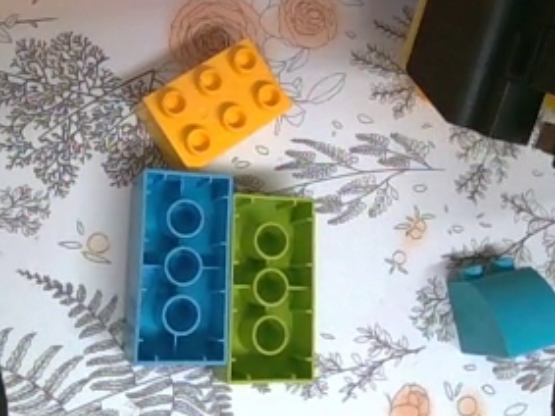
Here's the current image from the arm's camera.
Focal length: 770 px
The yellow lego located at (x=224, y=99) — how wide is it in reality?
3.1 cm.
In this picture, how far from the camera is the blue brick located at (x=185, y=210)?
26.7 cm.
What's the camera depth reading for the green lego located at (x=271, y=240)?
27.7 cm.
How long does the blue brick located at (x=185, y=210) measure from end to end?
6.3 cm.
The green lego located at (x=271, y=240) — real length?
6.4 cm.
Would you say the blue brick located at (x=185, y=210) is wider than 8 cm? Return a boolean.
False
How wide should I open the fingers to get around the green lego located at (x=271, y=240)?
2.9 cm.
